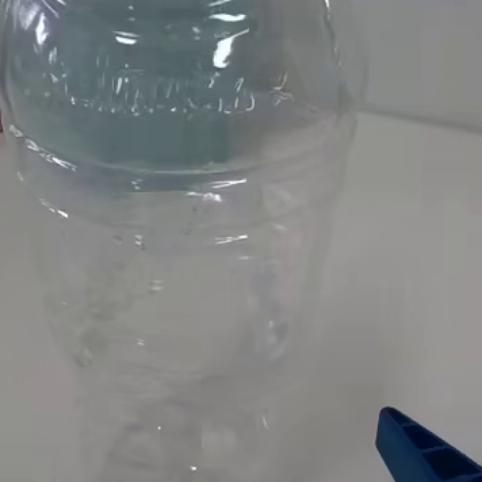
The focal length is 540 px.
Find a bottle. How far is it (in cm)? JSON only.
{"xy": [184, 245], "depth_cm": 27.2}
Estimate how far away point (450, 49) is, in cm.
36.2
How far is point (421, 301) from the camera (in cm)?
26.1
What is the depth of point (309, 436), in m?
0.206
